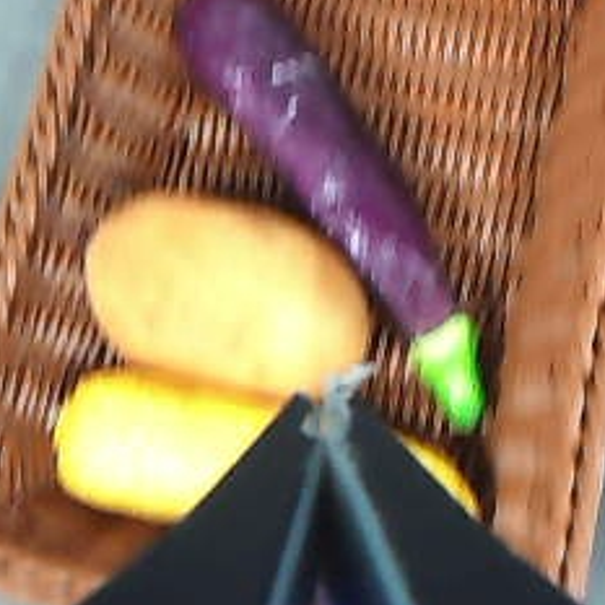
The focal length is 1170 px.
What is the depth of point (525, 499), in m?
0.334
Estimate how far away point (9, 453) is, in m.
0.362
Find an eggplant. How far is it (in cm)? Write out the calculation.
Location: (247, 53)
Opposite edges: (315, 222), (392, 165)
Size in the image = sqrt((392 - 315)^2 + (222 - 165)^2) = 96 px
Physical size: about 3.1 cm
Depth = focal length * physical size / size in the image = 1170 * 3.1 / 96 = 37.8 cm
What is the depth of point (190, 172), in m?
0.426
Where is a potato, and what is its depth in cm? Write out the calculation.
Location: (211, 289)
Opposite edges: (87, 262), (370, 325)
Size in the image = sqrt((370 - 87)^2 + (325 - 262)^2) = 290 px
Physical size: about 8.8 cm
Depth = focal length * physical size / size in the image = 1170 * 8.8 / 290 = 35.5 cm
